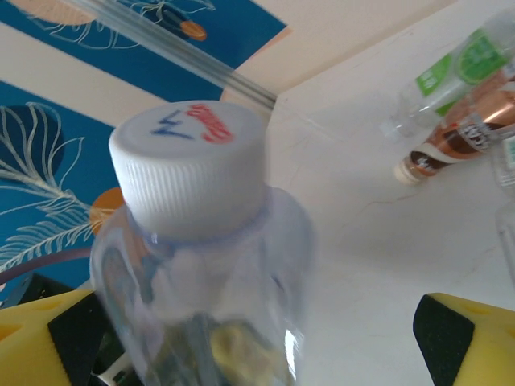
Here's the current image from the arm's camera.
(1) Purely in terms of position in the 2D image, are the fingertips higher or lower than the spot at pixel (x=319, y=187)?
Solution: lower
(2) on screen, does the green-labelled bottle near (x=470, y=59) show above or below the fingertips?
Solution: above
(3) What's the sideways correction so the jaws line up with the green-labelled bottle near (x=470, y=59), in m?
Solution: 0.21 m right
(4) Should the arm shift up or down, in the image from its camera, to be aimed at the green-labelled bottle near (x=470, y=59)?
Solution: up
